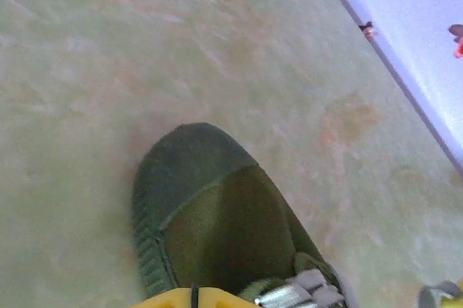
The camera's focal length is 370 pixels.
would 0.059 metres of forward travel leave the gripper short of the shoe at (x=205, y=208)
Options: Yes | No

Yes

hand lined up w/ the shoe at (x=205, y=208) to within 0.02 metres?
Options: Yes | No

No

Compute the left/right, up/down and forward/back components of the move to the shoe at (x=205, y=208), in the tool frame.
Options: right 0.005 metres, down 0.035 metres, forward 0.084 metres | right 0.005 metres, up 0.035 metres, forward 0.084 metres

right 0.005 metres, down 0.035 metres, forward 0.084 metres

